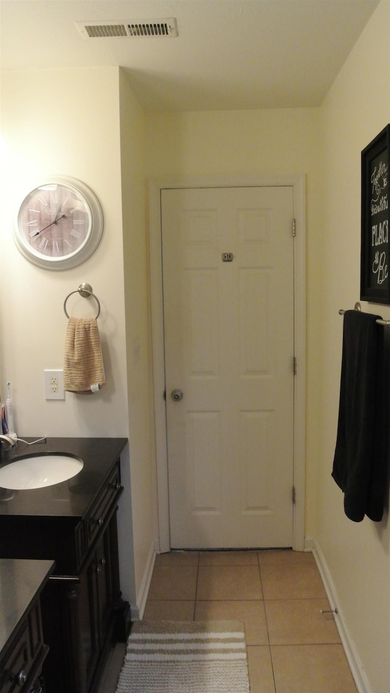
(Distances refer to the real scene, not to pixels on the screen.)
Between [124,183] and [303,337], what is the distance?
1214 mm

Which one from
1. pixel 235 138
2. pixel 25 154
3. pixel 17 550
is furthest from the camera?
pixel 235 138

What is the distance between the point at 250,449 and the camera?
104 inches

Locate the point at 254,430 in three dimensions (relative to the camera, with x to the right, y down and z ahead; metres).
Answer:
(0.33, 0.46, 2.64)

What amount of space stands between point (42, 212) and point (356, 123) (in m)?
1.28

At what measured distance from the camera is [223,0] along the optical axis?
151 centimetres

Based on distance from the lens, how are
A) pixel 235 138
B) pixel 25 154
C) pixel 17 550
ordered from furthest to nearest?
1. pixel 235 138
2. pixel 25 154
3. pixel 17 550

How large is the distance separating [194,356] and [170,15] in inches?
60.7

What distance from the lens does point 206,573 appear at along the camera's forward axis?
2537 millimetres

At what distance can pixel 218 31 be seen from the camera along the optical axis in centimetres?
168

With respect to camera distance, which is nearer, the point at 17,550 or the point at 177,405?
the point at 17,550

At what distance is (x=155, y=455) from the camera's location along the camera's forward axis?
2.65m

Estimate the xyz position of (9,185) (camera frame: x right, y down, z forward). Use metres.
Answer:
(-0.76, -0.66, 1.96)

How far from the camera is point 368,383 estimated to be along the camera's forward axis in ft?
4.89

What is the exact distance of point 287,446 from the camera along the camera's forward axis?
2.63 metres

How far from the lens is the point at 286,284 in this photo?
253cm

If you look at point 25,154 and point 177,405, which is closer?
point 25,154

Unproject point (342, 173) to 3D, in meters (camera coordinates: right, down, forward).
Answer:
(0.64, -0.75, 2.07)

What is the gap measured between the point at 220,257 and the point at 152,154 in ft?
2.13

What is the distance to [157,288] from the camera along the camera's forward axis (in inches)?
100

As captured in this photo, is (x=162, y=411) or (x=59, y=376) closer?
(x=59, y=376)

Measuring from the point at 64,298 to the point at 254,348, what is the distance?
1066 mm

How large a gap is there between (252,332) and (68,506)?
142cm
